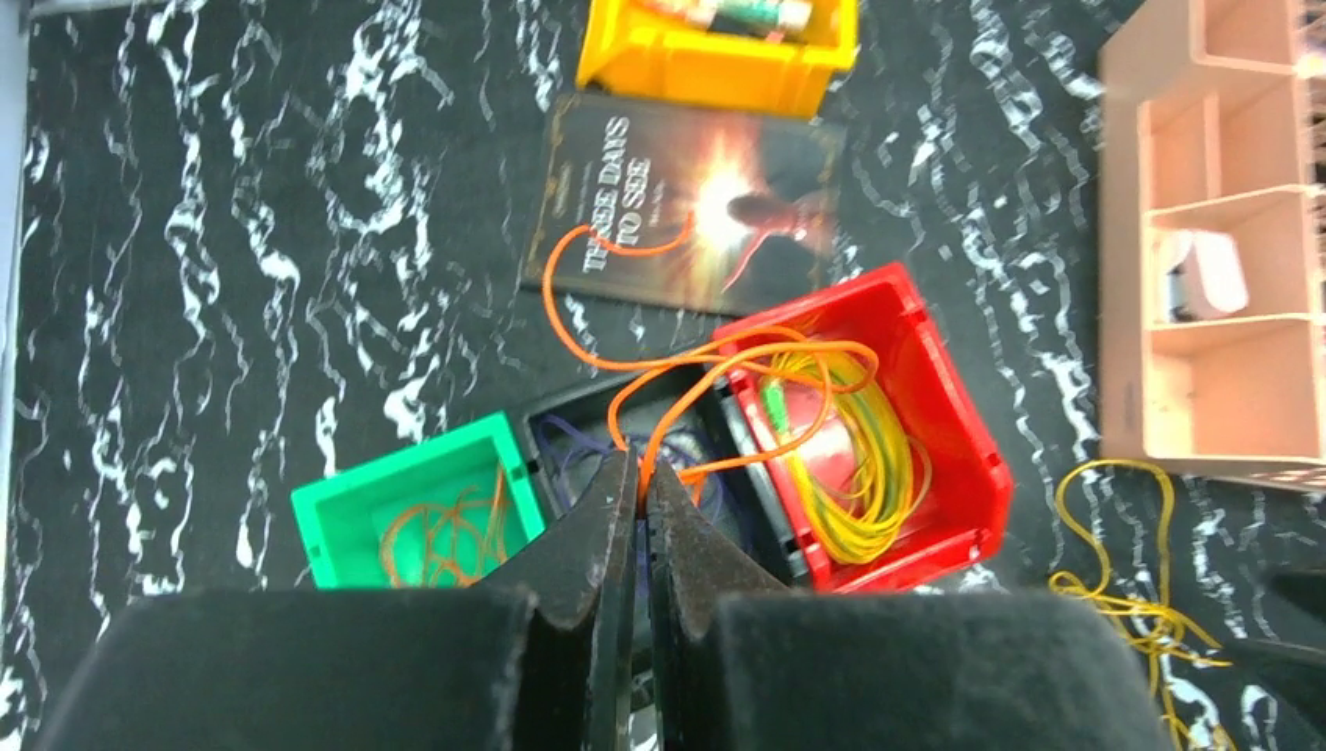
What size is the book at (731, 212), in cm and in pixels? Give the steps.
True size ≈ 20.4 cm
Opposite edges: (545, 187), (836, 227)
Size in the image = √((836 − 545)² + (227 − 187)²) = 294 px
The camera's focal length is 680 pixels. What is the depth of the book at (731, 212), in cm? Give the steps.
Depth = focal length × true size / size in the image = 680 × 20.4 / 294 = 47.2 cm
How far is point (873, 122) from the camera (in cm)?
49.7
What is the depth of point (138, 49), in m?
0.501
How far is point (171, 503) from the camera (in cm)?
43.1
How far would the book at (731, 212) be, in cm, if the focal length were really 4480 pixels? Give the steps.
Depth = focal length × true size / size in the image = 4480 × 20.4 / 294 = 310.9 cm
